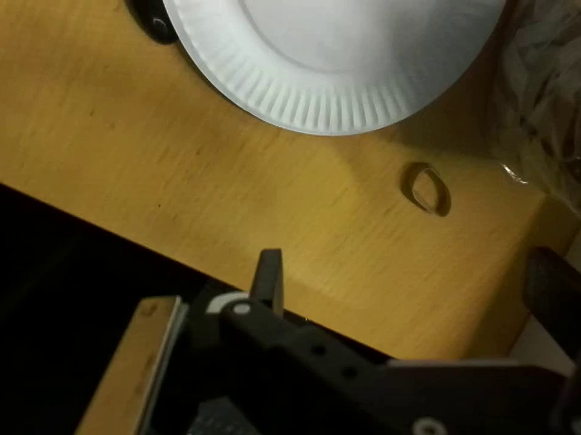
**which one is more distant the spot at (479, 244) or the spot at (357, 109)
Answer in a sentence.**
I think the spot at (479, 244).

**Estimate the true distance between the spot at (247, 22) and the spot at (22, 186). Answer in a sentence.**
I get 22.5 cm.

**What distance separates the spot at (479, 244) from the spot at (253, 188)? Answer in a sentence.**
I'd say 21.6 cm.

**What's the depth of the spot at (22, 186) in this frame? Tell me briefly.**
Around 37.4 cm.

**From the camera, how far is the spot at (253, 188)? Answer in a sentence.**
The spot at (253, 188) sits about 37.4 cm away.

